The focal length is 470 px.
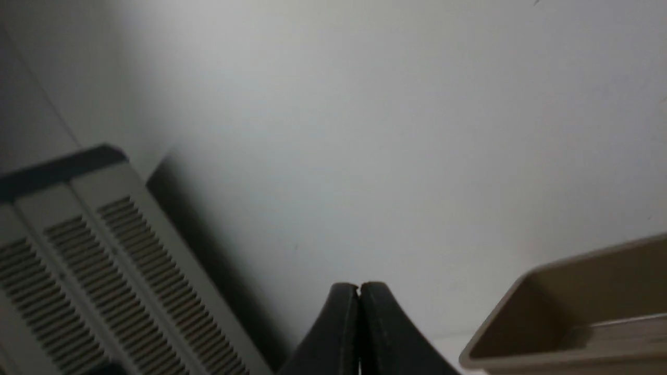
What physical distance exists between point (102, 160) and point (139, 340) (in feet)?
1.559

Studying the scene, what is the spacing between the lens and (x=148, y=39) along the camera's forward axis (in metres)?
1.081

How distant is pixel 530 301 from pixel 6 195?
1112 mm

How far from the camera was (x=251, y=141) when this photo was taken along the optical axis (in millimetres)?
1012

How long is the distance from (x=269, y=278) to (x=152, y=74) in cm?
57.5

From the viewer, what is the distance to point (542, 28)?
550mm

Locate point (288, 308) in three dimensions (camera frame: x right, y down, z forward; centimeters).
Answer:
(-14.4, 29.4, 123.5)

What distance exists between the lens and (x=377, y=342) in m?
0.090

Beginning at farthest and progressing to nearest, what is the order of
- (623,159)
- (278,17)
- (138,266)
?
(138,266), (278,17), (623,159)

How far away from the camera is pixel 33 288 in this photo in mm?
1029

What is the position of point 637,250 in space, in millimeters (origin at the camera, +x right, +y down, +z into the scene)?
(354, 65, 573)

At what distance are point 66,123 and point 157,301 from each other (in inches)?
32.23

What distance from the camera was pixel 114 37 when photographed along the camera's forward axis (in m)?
1.169

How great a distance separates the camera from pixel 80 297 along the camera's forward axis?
107.0cm

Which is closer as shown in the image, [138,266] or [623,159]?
[623,159]

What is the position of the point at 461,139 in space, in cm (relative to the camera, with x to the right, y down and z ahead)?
(17.1, -8.2, 68.5)

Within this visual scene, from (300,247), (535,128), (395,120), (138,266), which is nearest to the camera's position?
(535,128)

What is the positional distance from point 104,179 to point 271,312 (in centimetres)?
55.5

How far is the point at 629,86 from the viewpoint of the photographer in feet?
1.711

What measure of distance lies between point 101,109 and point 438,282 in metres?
1.105

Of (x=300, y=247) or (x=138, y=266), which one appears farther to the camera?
(x=138, y=266)

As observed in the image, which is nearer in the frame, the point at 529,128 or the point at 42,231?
the point at 529,128

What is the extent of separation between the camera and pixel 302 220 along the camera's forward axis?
1020mm
